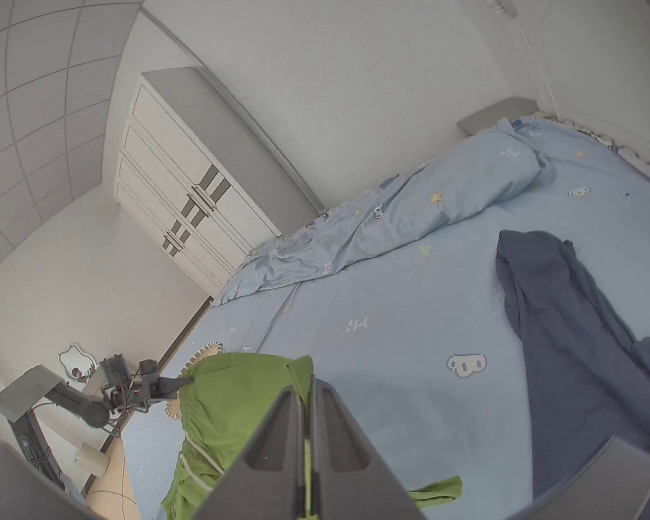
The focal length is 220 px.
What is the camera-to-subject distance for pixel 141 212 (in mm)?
1769

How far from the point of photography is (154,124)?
110.5 centimetres

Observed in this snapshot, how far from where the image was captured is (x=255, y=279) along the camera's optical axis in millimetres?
971

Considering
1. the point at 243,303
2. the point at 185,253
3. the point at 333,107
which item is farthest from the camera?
the point at 185,253

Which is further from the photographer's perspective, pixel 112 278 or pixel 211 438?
pixel 112 278

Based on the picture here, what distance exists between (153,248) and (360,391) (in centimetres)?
358.1

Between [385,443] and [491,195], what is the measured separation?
1.703 feet

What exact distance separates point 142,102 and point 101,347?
9.656ft

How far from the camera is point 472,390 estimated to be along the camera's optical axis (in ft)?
0.725

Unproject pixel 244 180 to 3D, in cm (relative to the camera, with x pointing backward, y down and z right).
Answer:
(-132.5, -51.8, -50.8)

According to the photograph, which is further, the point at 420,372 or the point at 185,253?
the point at 185,253

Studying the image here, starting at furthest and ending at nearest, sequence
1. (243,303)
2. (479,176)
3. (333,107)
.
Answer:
(333,107)
(243,303)
(479,176)

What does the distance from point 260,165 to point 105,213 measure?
2.758 m

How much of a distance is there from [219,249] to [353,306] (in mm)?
1603

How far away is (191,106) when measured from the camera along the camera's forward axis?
3.721 ft

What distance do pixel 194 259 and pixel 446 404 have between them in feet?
7.568

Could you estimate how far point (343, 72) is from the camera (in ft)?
3.701

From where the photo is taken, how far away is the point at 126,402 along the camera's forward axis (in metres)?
0.268

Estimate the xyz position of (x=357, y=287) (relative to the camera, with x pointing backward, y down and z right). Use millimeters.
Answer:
(-542, 67, 81)

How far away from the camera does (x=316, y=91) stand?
124.7cm

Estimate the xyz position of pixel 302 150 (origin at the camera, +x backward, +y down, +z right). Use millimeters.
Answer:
(-1539, -814, -156)

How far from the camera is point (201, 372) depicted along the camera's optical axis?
0.343m

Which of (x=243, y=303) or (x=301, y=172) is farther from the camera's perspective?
(x=301, y=172)
